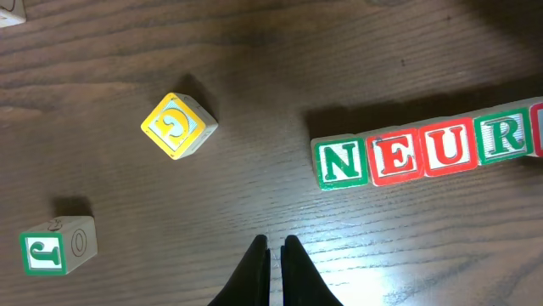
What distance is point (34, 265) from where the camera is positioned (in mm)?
182

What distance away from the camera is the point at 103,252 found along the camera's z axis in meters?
0.212

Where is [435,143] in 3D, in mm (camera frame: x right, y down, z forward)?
(92, -6, 156)

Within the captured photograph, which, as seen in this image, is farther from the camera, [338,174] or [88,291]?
[88,291]

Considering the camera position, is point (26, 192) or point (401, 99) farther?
point (26, 192)

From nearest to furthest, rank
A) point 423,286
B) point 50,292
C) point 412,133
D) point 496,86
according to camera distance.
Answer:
point 412,133
point 496,86
point 423,286
point 50,292

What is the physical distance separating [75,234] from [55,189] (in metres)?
0.044

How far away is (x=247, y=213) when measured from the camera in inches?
7.88

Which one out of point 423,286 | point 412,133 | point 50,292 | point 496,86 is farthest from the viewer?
point 50,292

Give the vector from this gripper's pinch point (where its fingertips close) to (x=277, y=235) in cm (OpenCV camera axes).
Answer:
(0.4, 2.6, 10.6)

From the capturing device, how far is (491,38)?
0.175m

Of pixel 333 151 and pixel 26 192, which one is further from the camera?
pixel 26 192

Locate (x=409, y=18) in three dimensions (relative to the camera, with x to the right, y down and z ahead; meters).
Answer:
(0.088, -0.087, 0.177)

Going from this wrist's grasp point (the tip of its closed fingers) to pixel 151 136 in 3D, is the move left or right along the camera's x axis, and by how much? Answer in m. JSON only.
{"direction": "left", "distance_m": 0.073}

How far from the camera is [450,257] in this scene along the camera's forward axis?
195 millimetres

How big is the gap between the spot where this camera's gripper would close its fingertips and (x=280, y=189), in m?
0.101

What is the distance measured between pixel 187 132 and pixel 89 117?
0.091 m

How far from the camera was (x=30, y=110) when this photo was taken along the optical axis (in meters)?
0.201

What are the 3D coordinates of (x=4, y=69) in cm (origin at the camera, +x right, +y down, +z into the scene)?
(-19.5, -6.1, 19.8)

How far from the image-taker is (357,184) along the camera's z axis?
16.0 centimetres

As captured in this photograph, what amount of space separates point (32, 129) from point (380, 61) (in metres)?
0.254

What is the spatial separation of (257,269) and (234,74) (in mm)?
146

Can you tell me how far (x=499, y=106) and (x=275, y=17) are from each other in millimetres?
152

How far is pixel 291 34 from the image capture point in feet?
0.599

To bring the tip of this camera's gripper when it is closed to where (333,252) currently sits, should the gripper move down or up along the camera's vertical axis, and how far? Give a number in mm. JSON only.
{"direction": "down", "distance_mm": 38}

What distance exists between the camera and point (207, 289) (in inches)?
8.26

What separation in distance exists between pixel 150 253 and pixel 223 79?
0.465 ft
